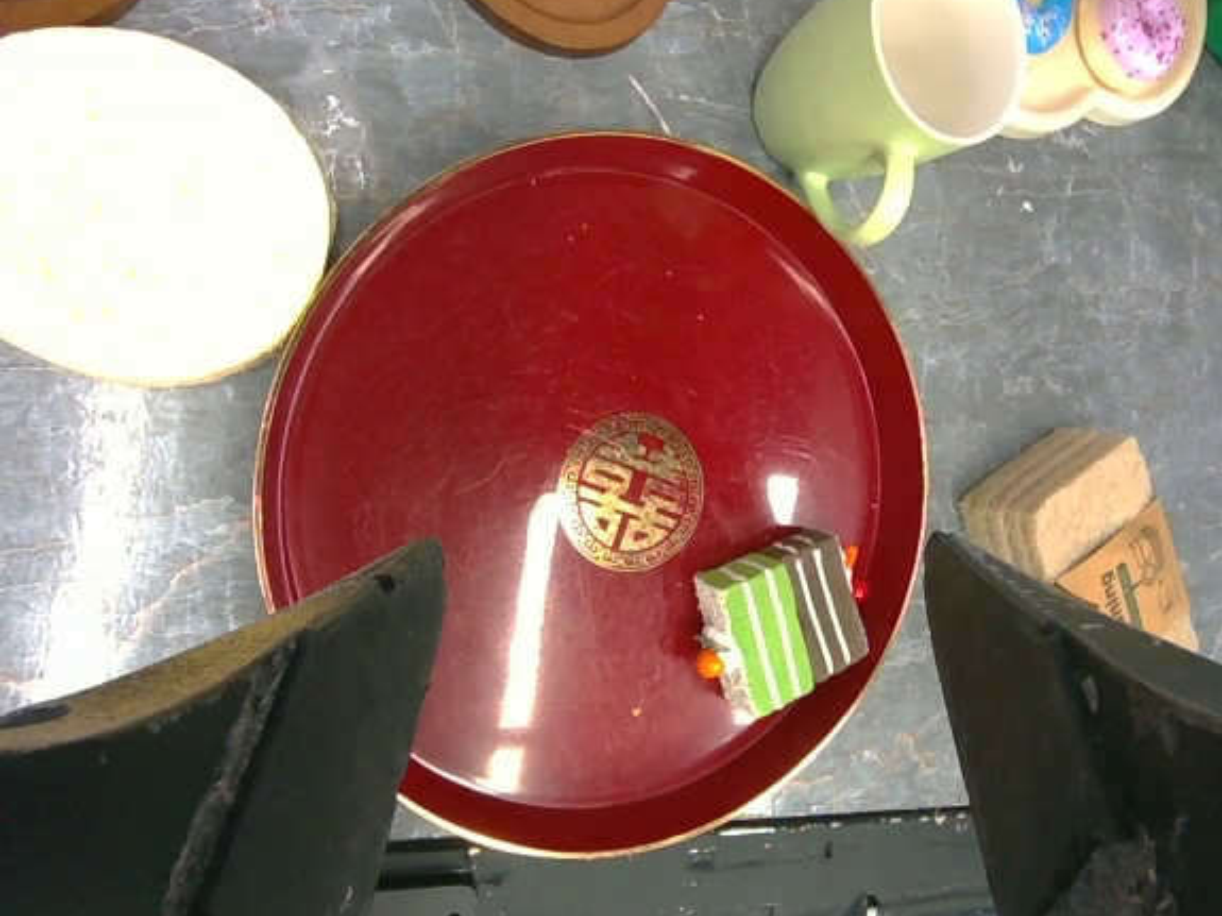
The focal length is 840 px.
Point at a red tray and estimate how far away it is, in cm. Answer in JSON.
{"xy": [579, 296], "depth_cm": 35.6}
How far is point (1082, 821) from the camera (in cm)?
8.8
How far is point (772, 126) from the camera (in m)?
0.384
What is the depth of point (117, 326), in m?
0.249
